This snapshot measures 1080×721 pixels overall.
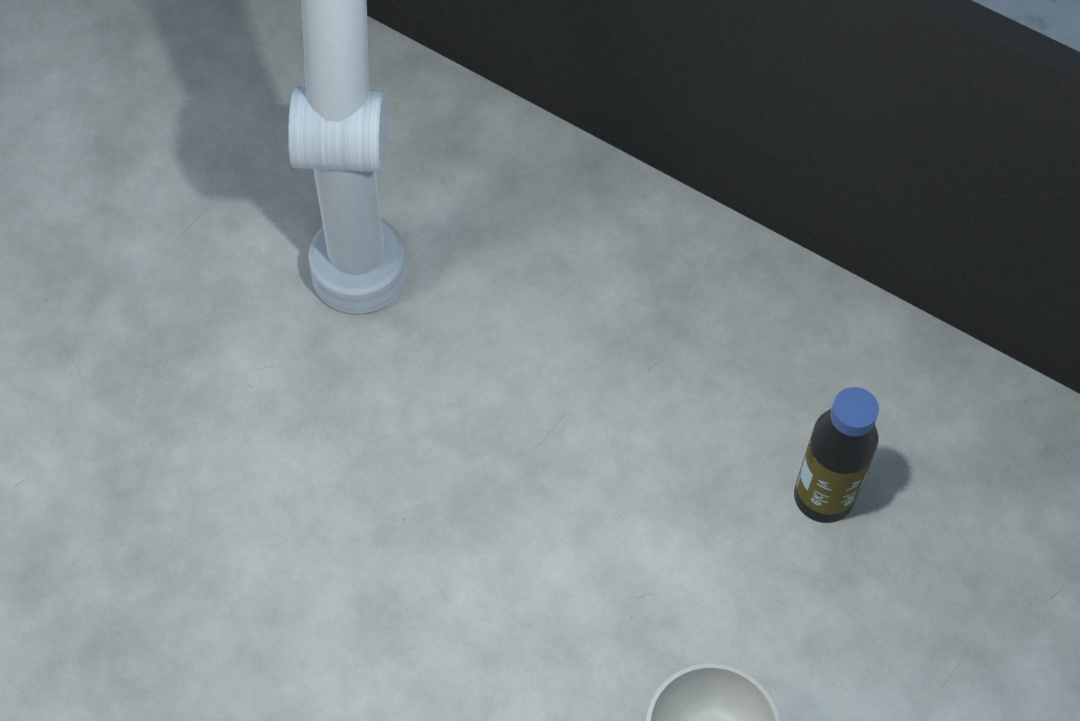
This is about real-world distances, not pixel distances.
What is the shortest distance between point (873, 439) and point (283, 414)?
431 millimetres

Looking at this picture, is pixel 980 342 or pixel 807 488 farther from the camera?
pixel 980 342

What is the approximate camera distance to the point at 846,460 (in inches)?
47.52

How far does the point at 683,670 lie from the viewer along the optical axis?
1.209 metres

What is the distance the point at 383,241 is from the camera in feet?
4.435

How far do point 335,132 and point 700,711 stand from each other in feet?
1.508

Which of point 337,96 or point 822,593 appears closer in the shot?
point 337,96

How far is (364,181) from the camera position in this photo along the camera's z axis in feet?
4.107

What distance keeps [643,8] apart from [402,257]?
25.8cm

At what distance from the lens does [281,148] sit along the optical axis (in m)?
1.446

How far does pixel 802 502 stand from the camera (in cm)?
128.7

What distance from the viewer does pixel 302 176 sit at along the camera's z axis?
1.433m

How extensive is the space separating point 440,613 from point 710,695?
195mm

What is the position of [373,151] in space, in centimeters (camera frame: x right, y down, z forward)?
(-11.1, -13.9, 120.1)

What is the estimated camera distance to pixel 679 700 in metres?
1.218

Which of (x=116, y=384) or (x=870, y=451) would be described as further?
(x=116, y=384)

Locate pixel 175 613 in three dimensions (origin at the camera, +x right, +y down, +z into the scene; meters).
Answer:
(-0.253, 0.176, 1.254)
